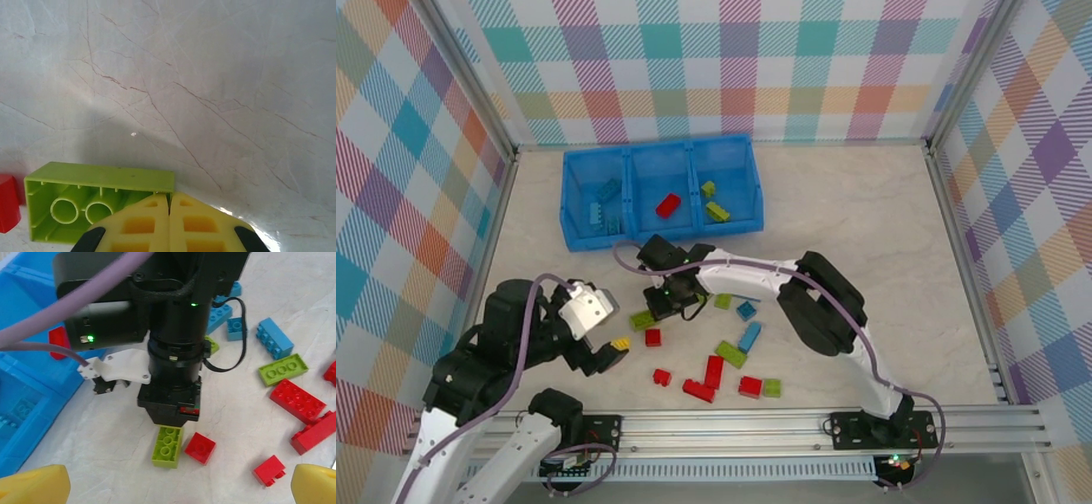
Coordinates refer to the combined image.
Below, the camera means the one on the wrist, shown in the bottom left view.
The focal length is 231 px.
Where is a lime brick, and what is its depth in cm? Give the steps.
Location: (168, 446)
Endpoints: (155, 443), (180, 449)
Span in pixels = sqrt((180 - 155)^2 + (449 - 443)^2) = 26 px
Actual span: about 3.5 cm
Depth = focal length * actual span / span in pixels = 231 * 3.5 / 26 = 31.1 cm
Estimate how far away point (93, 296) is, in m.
0.101
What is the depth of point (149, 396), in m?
0.238
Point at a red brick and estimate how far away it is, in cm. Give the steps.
Location: (200, 448)
Endpoints: (189, 442), (211, 454)
Span in pixels = sqrt((211 - 189)^2 + (454 - 442)^2) = 25 px
Actual span: about 3.4 cm
Depth = focal length * actual span / span in pixels = 231 * 3.4 / 25 = 31.4 cm
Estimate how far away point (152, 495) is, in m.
0.312
